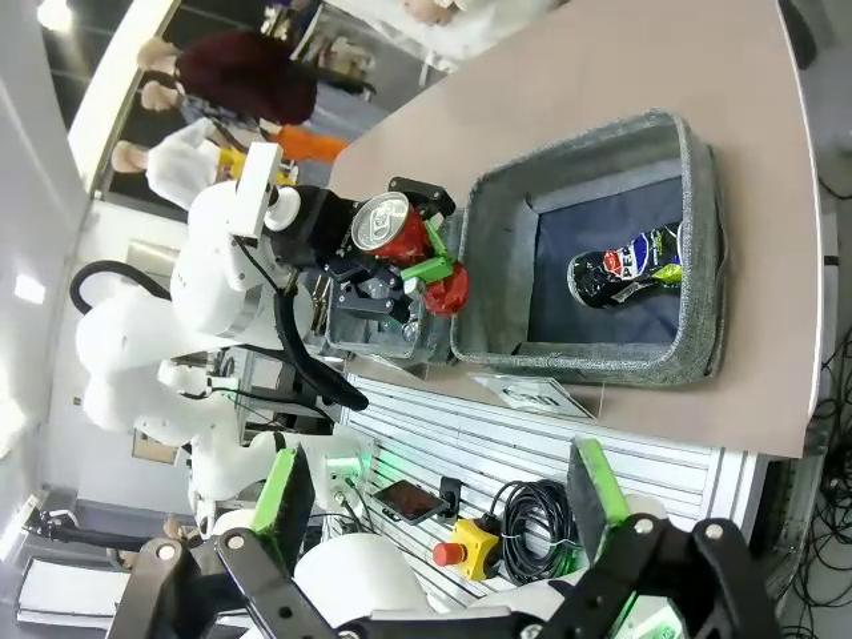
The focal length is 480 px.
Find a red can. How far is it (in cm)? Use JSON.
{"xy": [389, 229], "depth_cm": 36.9}
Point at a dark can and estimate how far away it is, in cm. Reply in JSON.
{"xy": [605, 278], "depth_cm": 41.6}
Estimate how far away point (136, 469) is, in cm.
518.8
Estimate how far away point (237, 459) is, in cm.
100.8
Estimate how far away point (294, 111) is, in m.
2.088
